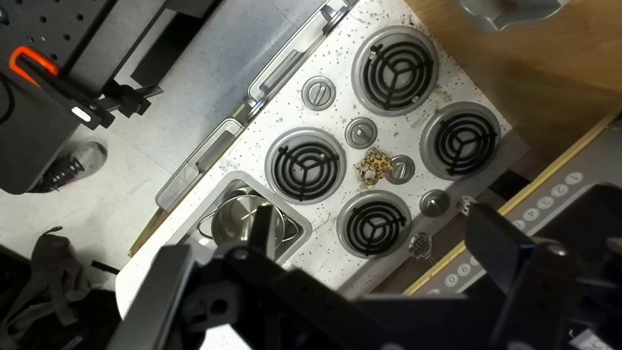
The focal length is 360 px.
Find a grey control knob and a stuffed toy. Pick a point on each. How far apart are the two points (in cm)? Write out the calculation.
Grey control knob: at (403, 170), depth ~ 60.2 cm
Stuffed toy: at (372, 166), depth ~ 59.8 cm
Gap in the image plane ~ 5.3 cm
Depth gap = 60.2 - 59.8 = 0.4 cm
Total distance = sqrt(gap in the image plane**2 + depth gap**2) = sqrt(5.3**2 + 0.4**2) = 5.3 cm
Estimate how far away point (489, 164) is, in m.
0.607
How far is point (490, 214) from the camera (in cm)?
14.1
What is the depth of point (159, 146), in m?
1.127
